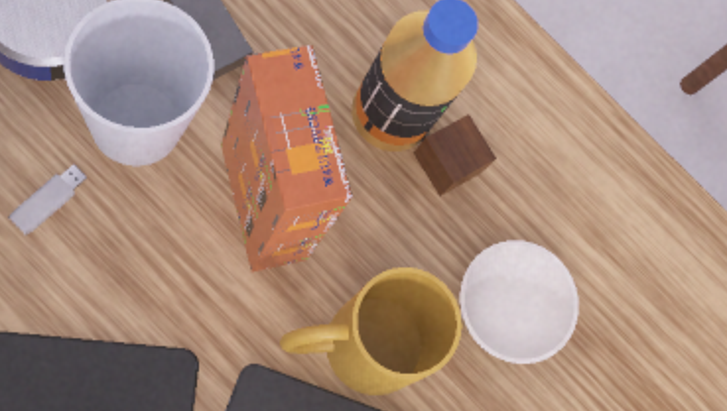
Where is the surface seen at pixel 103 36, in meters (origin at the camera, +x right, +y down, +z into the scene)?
(-0.157, -0.103, 0.723)

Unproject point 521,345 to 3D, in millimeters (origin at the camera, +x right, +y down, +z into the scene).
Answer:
(108, 95, 802)

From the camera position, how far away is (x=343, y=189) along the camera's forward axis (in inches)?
25.13

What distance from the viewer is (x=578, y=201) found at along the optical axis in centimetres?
84.6

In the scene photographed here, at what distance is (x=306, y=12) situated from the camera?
84.1 centimetres

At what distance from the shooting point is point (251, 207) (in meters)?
0.734

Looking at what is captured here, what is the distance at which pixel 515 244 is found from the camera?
2.615 feet

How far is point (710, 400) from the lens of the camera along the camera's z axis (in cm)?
82.7

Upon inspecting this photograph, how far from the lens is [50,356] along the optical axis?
74.0 cm

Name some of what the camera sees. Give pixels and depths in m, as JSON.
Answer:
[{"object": "block", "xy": [213, 22], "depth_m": 0.806}, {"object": "phone", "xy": [58, 402], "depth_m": 0.735}, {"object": "can", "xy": [36, 8], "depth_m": 0.766}]

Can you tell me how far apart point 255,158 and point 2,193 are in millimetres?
187

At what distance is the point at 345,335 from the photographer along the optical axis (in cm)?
70.7
